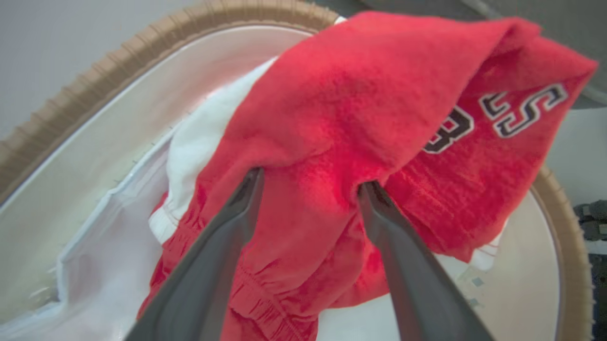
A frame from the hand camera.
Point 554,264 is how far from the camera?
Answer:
From the lens, point 554,264 is about 0.108 meters away.
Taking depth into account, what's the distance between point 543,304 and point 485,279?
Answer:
Going straight from point 543,304 to point 485,279 covers 0.034 meters.
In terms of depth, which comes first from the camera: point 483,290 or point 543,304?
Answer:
In this photo, of point 483,290 and point 543,304, the one closer to the camera is point 543,304.
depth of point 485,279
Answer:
From where the picture was taken, point 485,279 is about 0.141 meters away.
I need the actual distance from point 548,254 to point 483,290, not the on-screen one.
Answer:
The segment joining point 548,254 and point 483,290 has a length of 0.045 meters.
